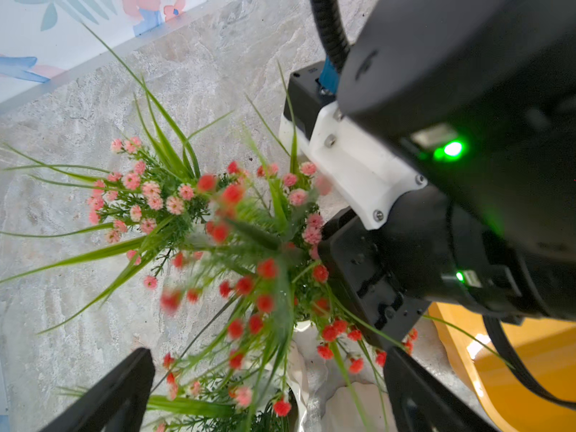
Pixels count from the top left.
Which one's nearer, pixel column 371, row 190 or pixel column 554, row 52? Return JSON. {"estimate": "pixel column 554, row 52"}
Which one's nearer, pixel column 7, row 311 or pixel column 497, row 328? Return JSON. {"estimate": "pixel column 497, row 328"}
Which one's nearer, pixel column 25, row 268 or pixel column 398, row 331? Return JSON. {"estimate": "pixel column 398, row 331"}
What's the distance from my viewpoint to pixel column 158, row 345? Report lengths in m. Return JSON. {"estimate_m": 0.289}
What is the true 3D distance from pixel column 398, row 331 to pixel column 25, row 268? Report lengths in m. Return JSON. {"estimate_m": 0.462}
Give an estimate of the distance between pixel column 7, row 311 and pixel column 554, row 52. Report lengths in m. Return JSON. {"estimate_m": 0.521}
